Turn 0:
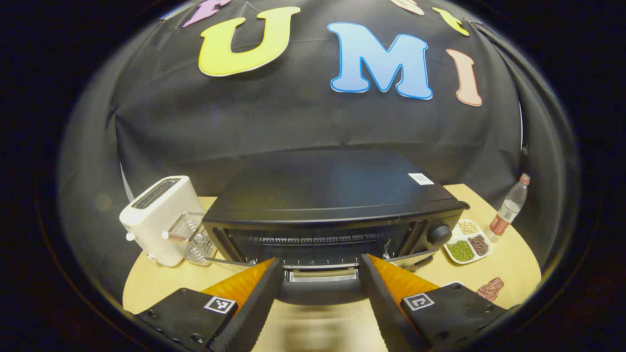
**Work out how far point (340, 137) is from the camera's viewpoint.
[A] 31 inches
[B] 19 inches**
[B] 19 inches

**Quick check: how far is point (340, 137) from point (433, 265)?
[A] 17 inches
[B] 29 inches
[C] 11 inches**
[A] 17 inches

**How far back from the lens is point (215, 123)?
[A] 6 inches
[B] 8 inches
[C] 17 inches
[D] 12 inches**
[C] 17 inches

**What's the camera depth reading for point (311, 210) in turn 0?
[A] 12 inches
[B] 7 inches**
[B] 7 inches

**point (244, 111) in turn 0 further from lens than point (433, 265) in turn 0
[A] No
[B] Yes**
[B] Yes

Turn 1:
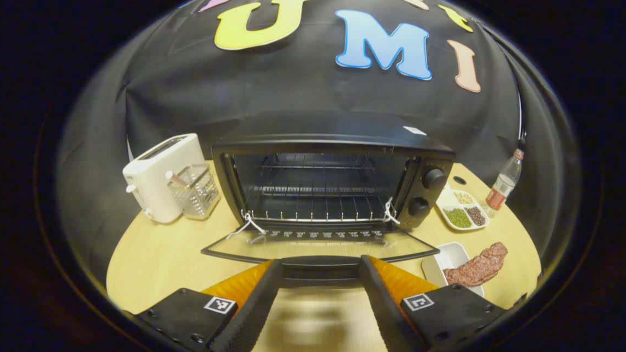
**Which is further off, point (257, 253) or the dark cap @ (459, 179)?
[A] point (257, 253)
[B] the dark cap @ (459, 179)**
[B] the dark cap @ (459, 179)

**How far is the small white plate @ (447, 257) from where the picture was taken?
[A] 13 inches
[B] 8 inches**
[B] 8 inches

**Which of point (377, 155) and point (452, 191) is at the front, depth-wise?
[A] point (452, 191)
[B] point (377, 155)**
[B] point (377, 155)

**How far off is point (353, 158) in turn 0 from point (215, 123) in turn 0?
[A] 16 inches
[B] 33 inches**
[A] 16 inches

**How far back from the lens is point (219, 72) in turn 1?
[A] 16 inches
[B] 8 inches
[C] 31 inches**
[A] 16 inches

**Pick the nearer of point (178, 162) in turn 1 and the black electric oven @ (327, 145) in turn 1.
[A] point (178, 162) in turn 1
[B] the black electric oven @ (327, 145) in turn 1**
[B] the black electric oven @ (327, 145) in turn 1

